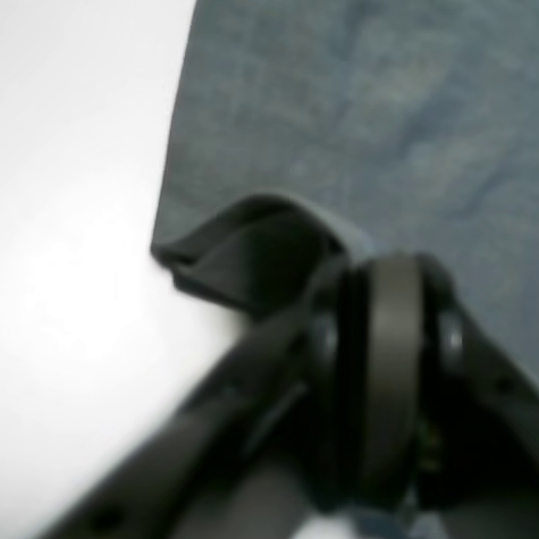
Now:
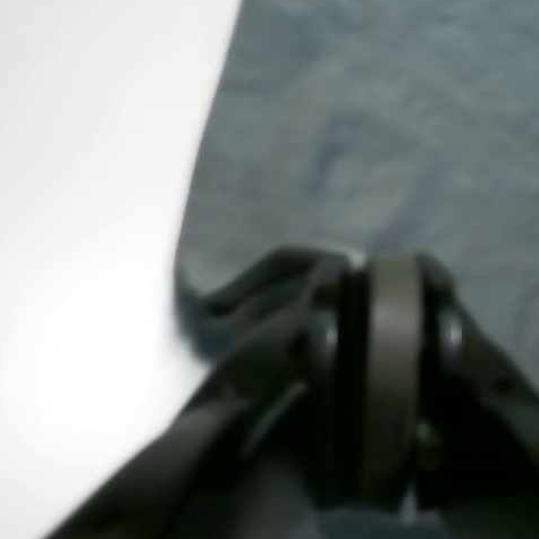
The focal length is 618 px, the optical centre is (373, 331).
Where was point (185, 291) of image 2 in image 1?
[184, 164]
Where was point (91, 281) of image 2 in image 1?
[69, 146]
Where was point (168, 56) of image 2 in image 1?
out of view
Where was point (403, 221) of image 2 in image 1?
[442, 102]
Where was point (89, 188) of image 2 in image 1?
[65, 31]
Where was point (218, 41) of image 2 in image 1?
out of view
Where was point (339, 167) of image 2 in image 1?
[370, 29]
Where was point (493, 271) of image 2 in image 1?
out of view
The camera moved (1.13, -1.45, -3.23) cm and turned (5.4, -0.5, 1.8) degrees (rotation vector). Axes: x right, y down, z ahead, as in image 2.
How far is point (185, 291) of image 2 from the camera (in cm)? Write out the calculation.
Match in image 1: (184, 164)
Lens distortion: small
Without the rotation = (184, 164) rotated by (-5.4, 0.5, -1.8) degrees = (189, 231)
Disparity in y = 231 − 291 = -60 px
Pixels from centre = 231 − 331 = -100 px
Depth = (focal length × move down − pixels from centre × move ahead) ÷ disparity = (618 × (-1.45) − (-100) × (-3.23)) ÷ (-60) = (-896.1 − 323) ÷ (-60) = -1219.1 ÷ (-60) = 20.3 cm
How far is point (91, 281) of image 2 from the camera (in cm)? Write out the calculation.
Match in image 1: (69, 146)
Lens distortion: small
Without the rotation = (69, 146) rotated by (-5.4, 0.5, -1.8) degrees = (78, 218)
Disparity in y = 218 − 281 = -63 px
Pixels from centre = 218 − 331 = -113 px
Depth = (focal length × move down − pixels from centre × move ahead) ÷ disparity = (618 × (-1.45) − (-113) × (-3.23)) ÷ (-63) = (-896.1 − 364.99) ÷ (-63) = -1261.09 ÷ (-63) = 20.0 cm
